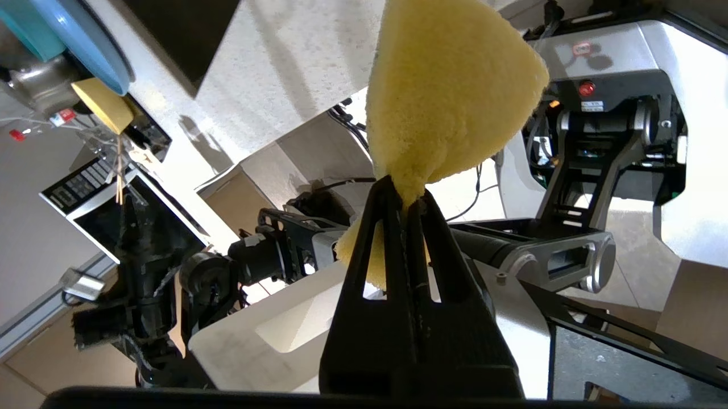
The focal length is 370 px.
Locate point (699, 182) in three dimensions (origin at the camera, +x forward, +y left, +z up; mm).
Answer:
(803, -749, 61)

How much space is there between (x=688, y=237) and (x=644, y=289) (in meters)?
0.711

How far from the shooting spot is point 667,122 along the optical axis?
0.822 metres

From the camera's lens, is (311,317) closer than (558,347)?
No

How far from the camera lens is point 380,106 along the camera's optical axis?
11.1cm

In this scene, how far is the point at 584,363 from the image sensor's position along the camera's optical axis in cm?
30.0

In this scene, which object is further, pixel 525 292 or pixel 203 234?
pixel 203 234

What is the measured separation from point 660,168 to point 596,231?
38.5 cm

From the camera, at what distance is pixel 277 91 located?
0.306 metres

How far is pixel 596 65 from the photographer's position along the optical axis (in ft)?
2.495

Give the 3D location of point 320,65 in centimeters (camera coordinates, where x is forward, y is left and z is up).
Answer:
(24.9, 3.1, 9.9)

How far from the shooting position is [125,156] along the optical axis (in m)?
1.253

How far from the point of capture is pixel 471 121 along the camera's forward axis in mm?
112

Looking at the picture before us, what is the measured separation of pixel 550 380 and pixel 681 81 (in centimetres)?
70.0

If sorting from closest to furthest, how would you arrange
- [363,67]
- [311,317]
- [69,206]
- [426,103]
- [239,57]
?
[426,103], [363,67], [239,57], [311,317], [69,206]

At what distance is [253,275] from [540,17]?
2.751 feet

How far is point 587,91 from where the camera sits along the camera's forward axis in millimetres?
820

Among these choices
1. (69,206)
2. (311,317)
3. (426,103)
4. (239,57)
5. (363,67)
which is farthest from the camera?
(69,206)

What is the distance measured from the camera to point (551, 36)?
2.576 ft

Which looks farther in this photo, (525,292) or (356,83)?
(525,292)

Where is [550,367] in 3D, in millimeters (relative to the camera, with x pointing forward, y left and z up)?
(320, -163, -140)

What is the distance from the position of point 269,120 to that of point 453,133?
0.918 feet

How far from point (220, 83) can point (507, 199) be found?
108.1 centimetres
